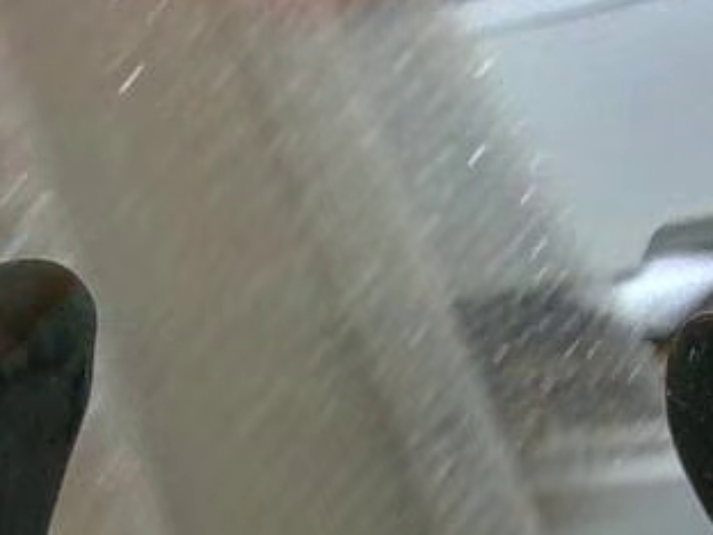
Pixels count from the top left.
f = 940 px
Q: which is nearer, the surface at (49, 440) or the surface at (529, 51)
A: the surface at (49, 440)
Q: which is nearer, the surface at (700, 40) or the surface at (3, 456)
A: the surface at (3, 456)
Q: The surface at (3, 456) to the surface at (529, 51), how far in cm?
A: 37.5 centimetres
